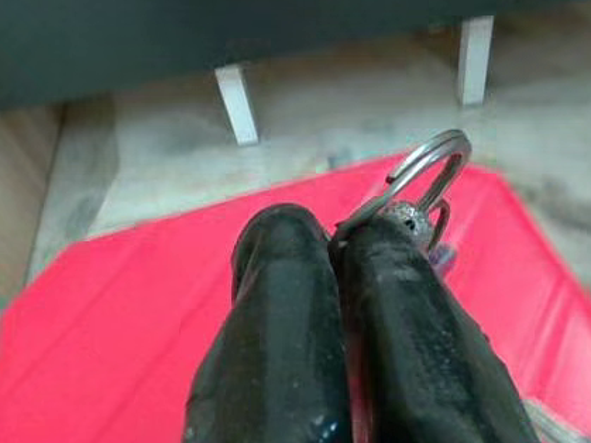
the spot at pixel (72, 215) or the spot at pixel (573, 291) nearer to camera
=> Between the spot at pixel (72, 215) and the spot at pixel (573, 291), the one more in the foreground is the spot at pixel (573, 291).
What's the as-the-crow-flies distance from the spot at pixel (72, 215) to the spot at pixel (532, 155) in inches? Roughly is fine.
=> The distance separating the spot at pixel (72, 215) and the spot at pixel (532, 155) is roughly 30 in.
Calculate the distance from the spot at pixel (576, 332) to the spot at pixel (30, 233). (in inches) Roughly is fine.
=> Between the spot at pixel (576, 332) and the spot at pixel (30, 233), the distance is 35 in.
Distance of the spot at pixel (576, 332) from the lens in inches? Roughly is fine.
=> The range from the camera to the spot at pixel (576, 332) is 9 in.
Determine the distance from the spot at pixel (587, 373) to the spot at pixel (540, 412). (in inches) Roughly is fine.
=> The vector from the spot at pixel (587, 373) to the spot at pixel (540, 412) has a length of 1 in.
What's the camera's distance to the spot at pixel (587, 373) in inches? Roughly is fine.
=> The scene depth at the spot at pixel (587, 373) is 8 in.
